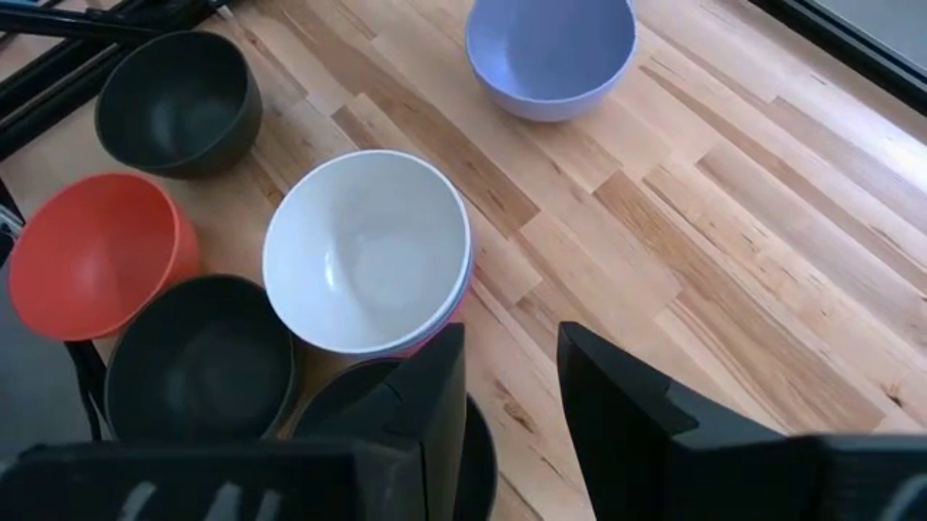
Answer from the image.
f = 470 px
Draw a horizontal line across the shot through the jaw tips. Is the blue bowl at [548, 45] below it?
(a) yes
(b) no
(b)
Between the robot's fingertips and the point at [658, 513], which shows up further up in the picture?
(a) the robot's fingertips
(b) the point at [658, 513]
(a)
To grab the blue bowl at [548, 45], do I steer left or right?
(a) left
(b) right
(b)
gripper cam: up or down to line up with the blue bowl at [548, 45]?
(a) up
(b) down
(a)
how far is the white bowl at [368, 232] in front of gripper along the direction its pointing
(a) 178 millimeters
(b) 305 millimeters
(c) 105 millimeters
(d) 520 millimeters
(b)
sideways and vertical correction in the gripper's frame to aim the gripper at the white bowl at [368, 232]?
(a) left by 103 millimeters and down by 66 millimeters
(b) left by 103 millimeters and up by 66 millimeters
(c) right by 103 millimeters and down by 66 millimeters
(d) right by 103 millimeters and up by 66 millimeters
(a)
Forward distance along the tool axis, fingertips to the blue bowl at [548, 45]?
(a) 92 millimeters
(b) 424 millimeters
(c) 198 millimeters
(b)
